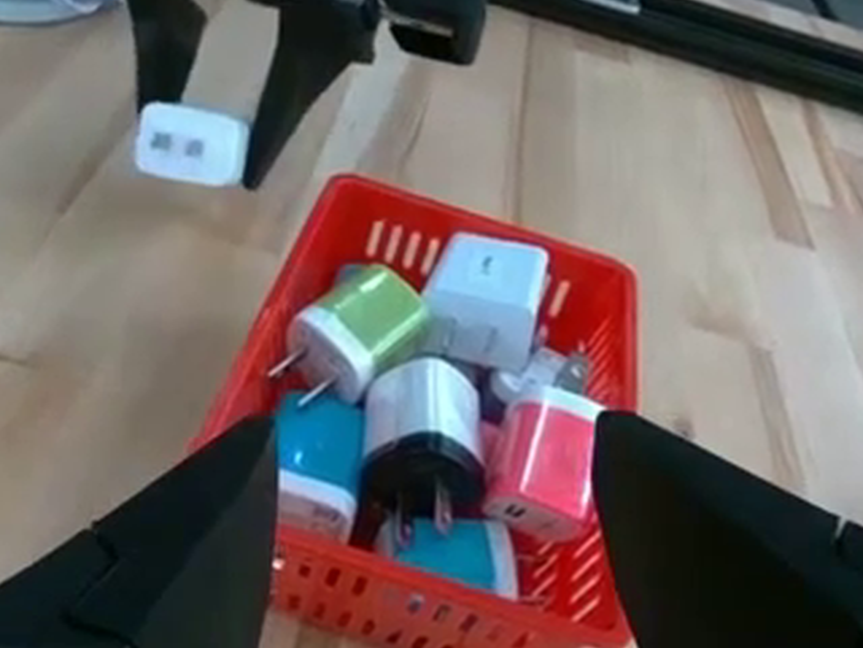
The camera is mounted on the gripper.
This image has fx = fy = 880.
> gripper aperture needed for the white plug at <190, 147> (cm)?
2.7
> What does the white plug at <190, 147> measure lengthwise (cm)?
4.0
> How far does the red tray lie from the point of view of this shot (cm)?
22.1
